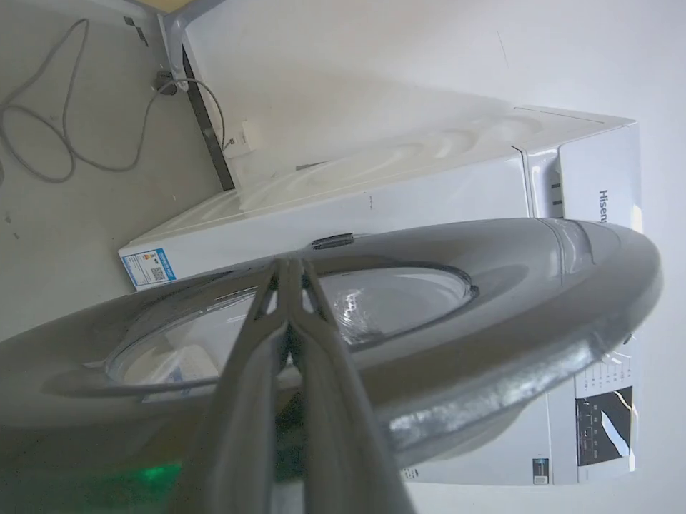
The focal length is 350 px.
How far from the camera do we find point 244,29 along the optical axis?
973 millimetres

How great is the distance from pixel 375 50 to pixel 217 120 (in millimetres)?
521

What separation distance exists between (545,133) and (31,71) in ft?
2.859

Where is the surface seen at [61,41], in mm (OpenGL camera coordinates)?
(-565, 439, -608)

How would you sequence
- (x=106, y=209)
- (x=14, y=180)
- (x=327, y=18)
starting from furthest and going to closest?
(x=327, y=18) > (x=106, y=209) > (x=14, y=180)

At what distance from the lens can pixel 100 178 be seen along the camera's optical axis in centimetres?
66.1

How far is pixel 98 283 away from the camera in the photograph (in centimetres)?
62.5

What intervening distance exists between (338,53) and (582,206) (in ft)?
2.484

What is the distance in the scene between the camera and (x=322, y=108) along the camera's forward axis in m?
1.013

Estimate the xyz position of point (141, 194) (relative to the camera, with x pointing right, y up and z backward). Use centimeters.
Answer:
(-47.0, 14.6, -76.4)

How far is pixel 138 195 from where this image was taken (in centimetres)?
75.4

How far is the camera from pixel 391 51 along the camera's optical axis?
928 millimetres

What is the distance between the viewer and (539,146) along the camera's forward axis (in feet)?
1.573

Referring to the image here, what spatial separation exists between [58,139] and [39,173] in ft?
0.278

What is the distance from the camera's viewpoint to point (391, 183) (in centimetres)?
52.5

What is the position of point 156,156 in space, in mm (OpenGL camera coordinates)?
(-470, 253, -823)

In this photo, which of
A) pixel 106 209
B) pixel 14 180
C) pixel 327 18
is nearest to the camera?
pixel 14 180

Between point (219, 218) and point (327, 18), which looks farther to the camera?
point (327, 18)

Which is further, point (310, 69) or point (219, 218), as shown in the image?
point (310, 69)

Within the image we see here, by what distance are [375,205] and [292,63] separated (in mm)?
691

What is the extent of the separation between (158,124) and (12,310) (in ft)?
1.880

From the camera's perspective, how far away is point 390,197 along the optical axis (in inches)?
20.63

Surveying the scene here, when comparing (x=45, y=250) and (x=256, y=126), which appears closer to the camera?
(x=45, y=250)
